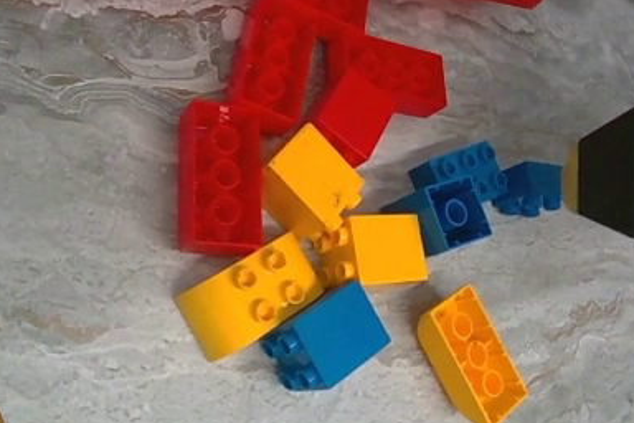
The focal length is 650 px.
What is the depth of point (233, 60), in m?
0.32
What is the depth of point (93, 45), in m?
0.29
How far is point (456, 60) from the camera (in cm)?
40.2
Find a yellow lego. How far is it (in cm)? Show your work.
Location: (233, 309)
Edges: (193, 331), (311, 264)
Apparent size = √((311 − 193)² + (331 − 264)²) = 136 px
True size ≈ 5.8 cm
Depth = focal length × true size / apparent size = 650 × 5.8 / 136 = 27.7 cm
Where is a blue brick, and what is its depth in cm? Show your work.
Location: (335, 334)
Edges: (280, 373), (373, 311)
Apparent size = √((373 − 280)² + (373 − 311)²) = 112 px
True size ≈ 4.9 cm
Depth = focal length × true size / apparent size = 650 × 4.9 / 112 = 28.4 cm
